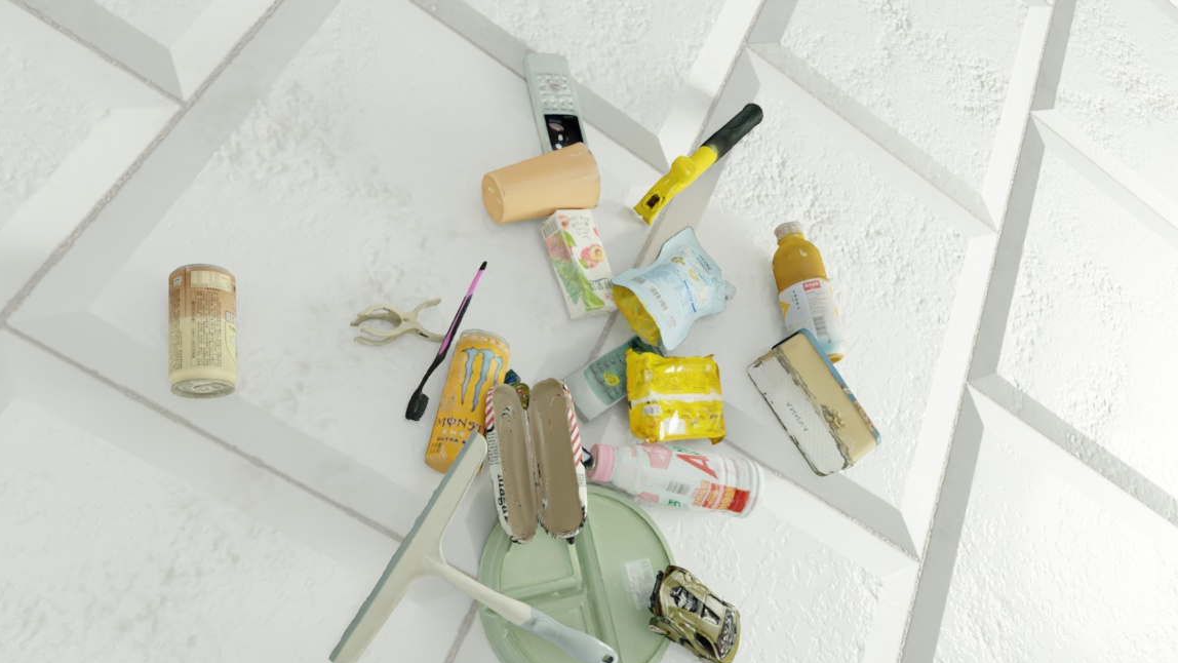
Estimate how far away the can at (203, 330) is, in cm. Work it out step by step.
Edges: (203, 264), (202, 398)
Physical span parallel to the image plane ~ 12.4 cm
Apparent span = sqrt((203 - 202)**2 + (398 - 264)**2) = 134 px
Focal length ~ 940 px
Distance = focal length * physical span / apparent span = 940 * 12.4 / 134 = 87.0 cm
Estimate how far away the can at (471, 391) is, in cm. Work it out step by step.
Edges: (483, 330), (443, 473)
Physical span parallel to the image plane ~ 15.2 cm
Apparent span = sqrt((483 - 443)**2 + (473 - 330)**2) = 148 px
Distance = focal length * physical span / apparent span = 940 * 15.2 / 148 = 96.5 cm
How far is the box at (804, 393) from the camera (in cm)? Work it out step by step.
Edges: (774, 344), (855, 463)
Physical span parallel to the image plane ~ 17.4 cm
Apparent span = sqrt((855 - 774)**2 + (463 - 344)**2) = 144 px
Distance = focal length * physical span / apparent span = 940 * 17.4 / 144 = 113.6 cm
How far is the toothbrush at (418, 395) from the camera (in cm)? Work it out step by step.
Edges: (481, 263), (411, 420)
Physical span parallel to the image plane ~ 18.0 cm
Apparent span = sqrt((481 - 411)**2 + (420 - 263)**2) = 172 px
Distance = focal length * physical span / apparent span = 940 * 18.0 / 172 = 98.4 cm
